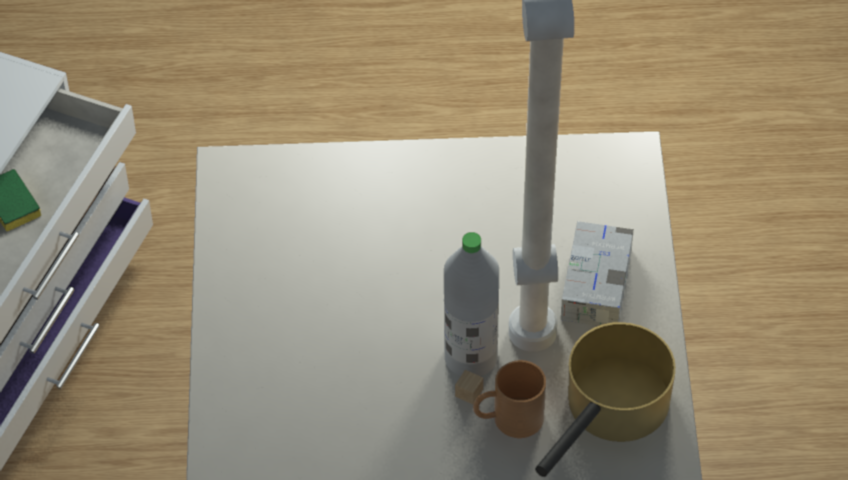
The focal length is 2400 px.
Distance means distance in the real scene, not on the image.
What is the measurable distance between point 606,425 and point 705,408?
0.995 metres

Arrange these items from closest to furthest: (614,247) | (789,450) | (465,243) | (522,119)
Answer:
(465,243) → (614,247) → (789,450) → (522,119)

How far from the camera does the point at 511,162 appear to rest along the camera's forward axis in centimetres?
419.7

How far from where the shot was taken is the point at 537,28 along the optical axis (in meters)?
3.315

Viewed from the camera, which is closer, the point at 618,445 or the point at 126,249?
the point at 618,445

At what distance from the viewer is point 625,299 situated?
4.011m

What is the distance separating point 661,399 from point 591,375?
0.552 feet

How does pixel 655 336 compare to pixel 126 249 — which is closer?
pixel 655 336

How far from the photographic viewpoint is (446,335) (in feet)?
12.687

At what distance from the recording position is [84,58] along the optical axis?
5.359 meters

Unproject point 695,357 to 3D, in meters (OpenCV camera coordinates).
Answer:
(0.547, 0.237, 4.838)

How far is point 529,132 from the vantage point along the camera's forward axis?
353.0cm

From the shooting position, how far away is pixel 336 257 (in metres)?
4.073

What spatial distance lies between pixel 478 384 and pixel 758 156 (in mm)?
1497

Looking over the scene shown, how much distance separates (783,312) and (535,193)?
1409 millimetres

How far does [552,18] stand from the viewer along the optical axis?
130.40 inches

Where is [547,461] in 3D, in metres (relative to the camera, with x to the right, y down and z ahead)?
(0.189, 0.339, 3.671)
